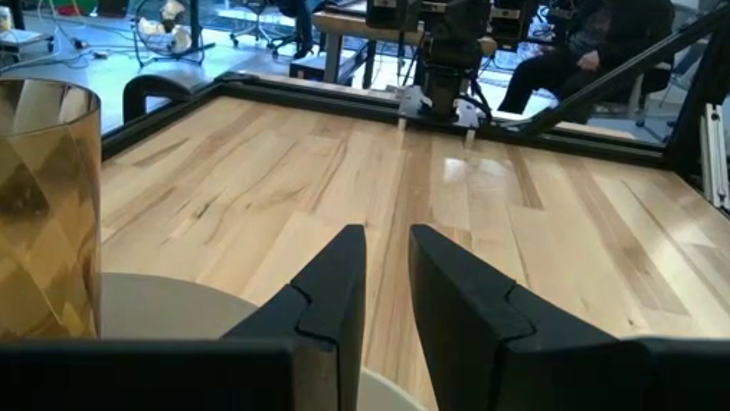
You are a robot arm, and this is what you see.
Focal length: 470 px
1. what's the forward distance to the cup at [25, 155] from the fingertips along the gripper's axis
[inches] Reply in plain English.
It's 2.8 in.
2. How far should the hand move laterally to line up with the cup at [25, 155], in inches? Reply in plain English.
5.3 in left, roughly.
